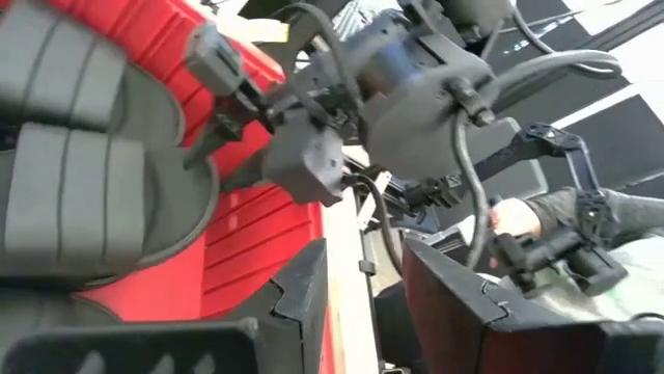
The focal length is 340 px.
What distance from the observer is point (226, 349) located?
36 mm

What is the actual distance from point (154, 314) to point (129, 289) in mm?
39

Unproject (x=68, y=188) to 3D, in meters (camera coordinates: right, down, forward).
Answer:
(-0.197, -0.001, 0.246)

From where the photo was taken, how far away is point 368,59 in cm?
21.7

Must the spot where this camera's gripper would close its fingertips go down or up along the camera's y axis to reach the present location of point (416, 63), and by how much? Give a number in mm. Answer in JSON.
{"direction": "up", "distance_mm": 90}

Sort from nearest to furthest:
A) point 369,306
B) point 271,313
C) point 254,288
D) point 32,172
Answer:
point 271,313 < point 32,172 < point 254,288 < point 369,306

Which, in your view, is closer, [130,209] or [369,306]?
[130,209]

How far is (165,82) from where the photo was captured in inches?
14.16

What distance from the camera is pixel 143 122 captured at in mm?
314

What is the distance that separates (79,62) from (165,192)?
0.121 m

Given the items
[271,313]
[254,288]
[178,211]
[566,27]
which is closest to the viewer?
[271,313]

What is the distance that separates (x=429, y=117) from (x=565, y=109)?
285.6 cm

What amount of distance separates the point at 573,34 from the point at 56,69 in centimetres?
344.3

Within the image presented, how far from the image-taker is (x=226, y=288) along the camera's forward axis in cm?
39.4

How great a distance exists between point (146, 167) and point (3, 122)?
0.098m

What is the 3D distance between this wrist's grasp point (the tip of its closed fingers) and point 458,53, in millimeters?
140

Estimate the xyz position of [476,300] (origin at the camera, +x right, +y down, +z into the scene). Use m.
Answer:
(0.028, 0.022, 0.066)

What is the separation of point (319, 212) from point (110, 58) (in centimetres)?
23.1

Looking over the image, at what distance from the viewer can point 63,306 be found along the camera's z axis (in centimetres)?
28.0

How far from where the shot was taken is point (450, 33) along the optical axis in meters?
0.219

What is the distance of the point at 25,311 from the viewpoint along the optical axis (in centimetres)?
25.0

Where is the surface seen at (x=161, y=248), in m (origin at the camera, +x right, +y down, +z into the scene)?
(-0.147, 0.049, 0.284)

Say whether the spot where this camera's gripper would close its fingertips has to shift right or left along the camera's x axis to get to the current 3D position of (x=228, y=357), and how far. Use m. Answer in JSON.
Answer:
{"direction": "left", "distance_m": 0.022}

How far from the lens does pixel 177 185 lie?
30.3 centimetres

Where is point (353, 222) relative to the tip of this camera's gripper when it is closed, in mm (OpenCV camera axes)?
(32, 53, 648)

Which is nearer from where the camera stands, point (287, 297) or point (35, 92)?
point (287, 297)

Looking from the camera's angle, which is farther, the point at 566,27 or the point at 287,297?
the point at 566,27
